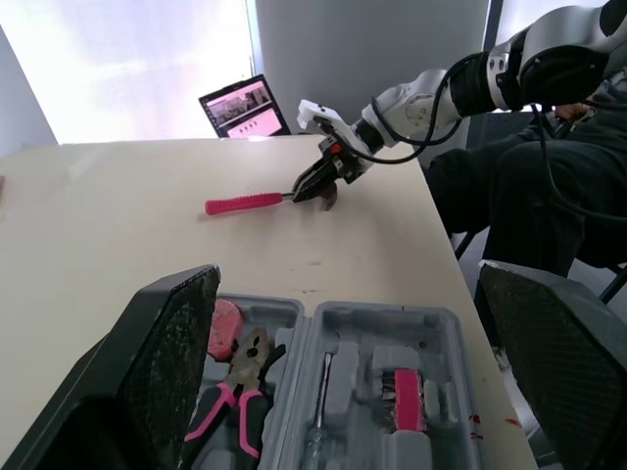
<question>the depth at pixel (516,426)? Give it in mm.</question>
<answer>About 247 mm</answer>
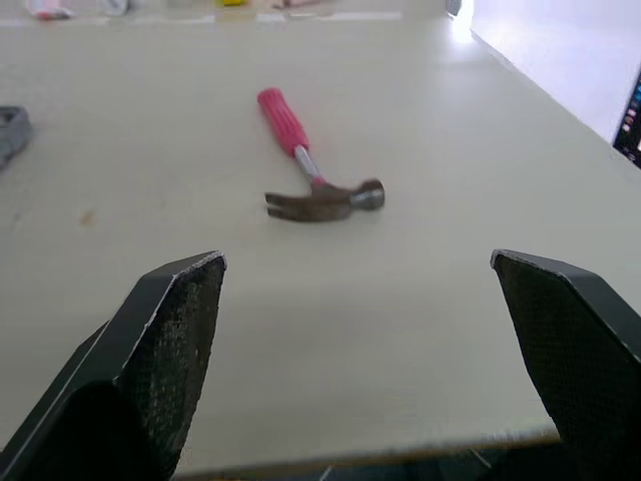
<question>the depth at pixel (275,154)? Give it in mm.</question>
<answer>About 303 mm</answer>
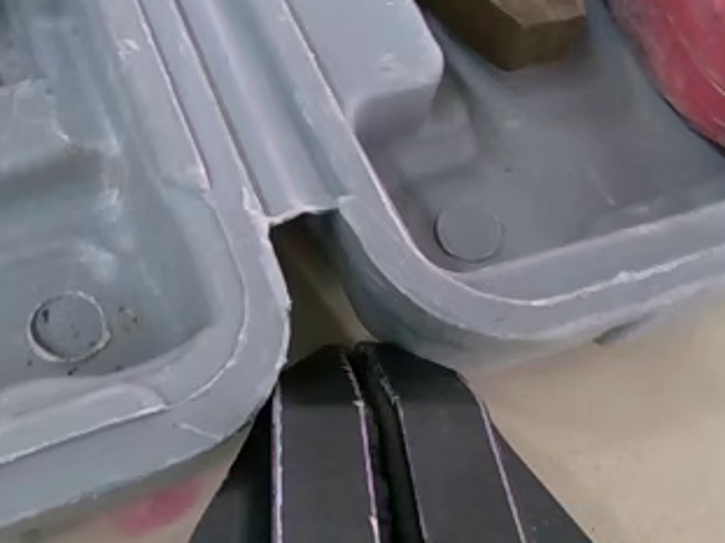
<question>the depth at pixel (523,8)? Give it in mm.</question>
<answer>About 109 mm</answer>
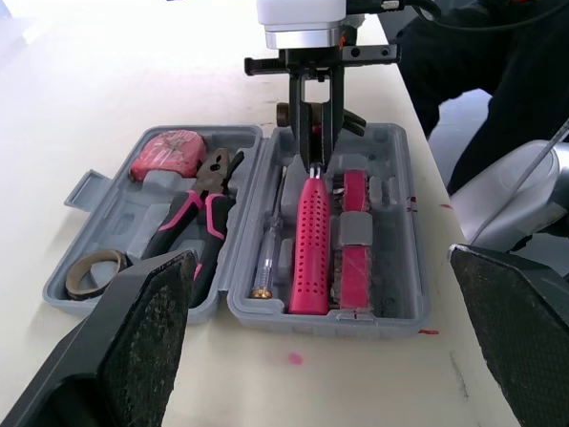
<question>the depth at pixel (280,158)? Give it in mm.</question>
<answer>About 318 mm</answer>
